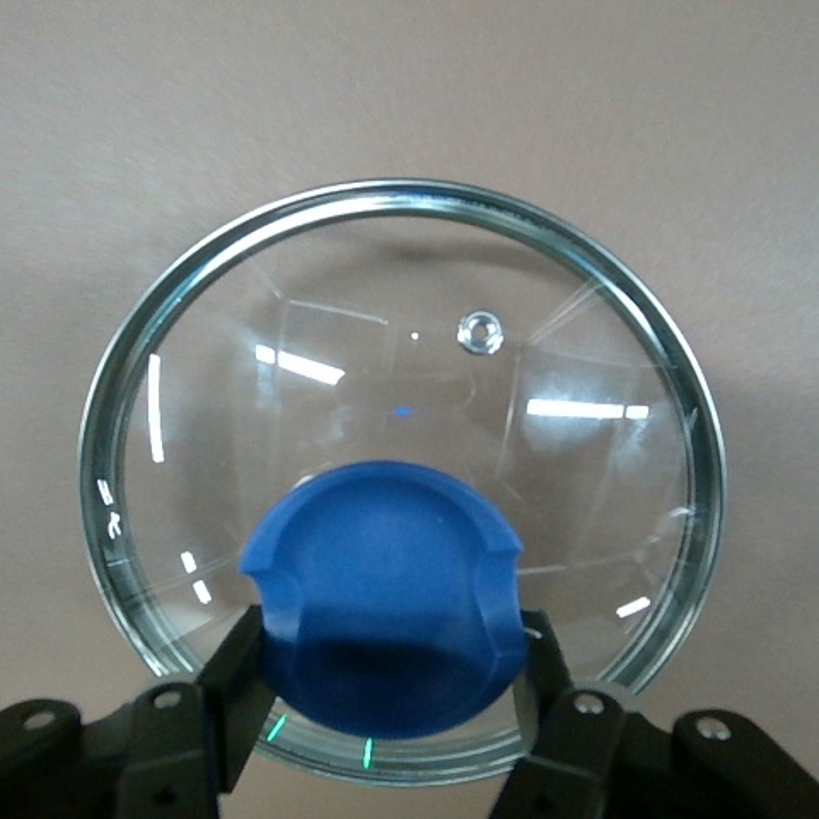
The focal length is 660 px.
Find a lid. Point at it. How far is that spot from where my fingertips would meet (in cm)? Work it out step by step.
Where the fingertips would meet: at (395, 667), depth ≈ 16.4 cm
Lid: at (463, 340), depth ≈ 19.3 cm
Ahead = object depth - fingertip depth = 19.3 - 16.4 = 2.9 cm
Right of the fingertips ≈ 1.8 cm
Down from the fingertips ≈ -8.5 cm
Total distance = √(ahead² + right² + down²) = √(2.9² + 1.8² + (-8.5)²) = 9.2 cm
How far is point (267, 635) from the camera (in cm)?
13.2
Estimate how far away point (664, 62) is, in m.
0.212
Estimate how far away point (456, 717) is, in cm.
13.4
